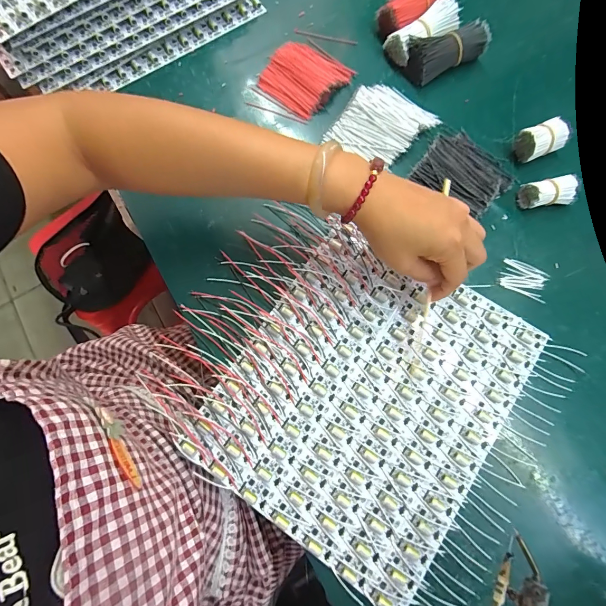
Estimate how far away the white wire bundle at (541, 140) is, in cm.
38.0
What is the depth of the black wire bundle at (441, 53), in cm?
41.1
